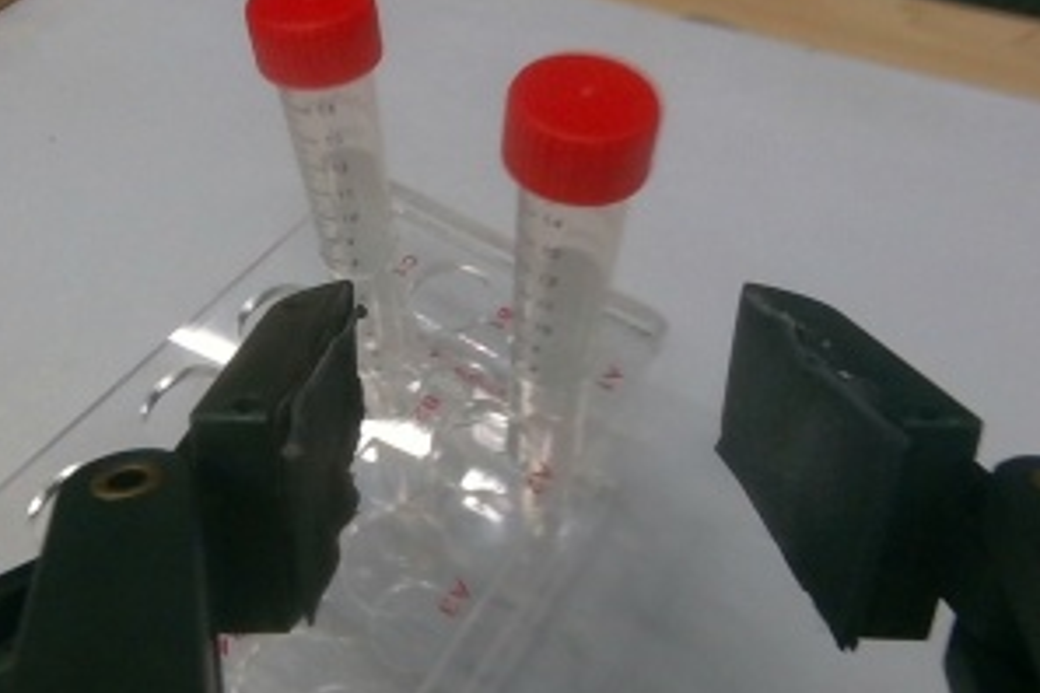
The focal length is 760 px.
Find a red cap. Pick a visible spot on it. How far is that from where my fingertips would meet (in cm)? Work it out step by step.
Where the fingertips would meet: pixel (528, 344), depth ≈ 11.2 cm
Red cap: pixel (579, 103), depth ≈ 9.9 cm
Ahead = object depth − fingertip depth = 9.9 − 11.2 = -1.3 cm
Right of the fingertips ≈ 0.6 cm
Down from the fingertips ≈ -3.2 cm
Straight-line distance = √(ahead² + right² + down²) = √((-1.3)² + 0.6² + (-3.2)²) = 3.5 cm
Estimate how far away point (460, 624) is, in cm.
17.9
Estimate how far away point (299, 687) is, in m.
0.17
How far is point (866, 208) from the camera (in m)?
0.26
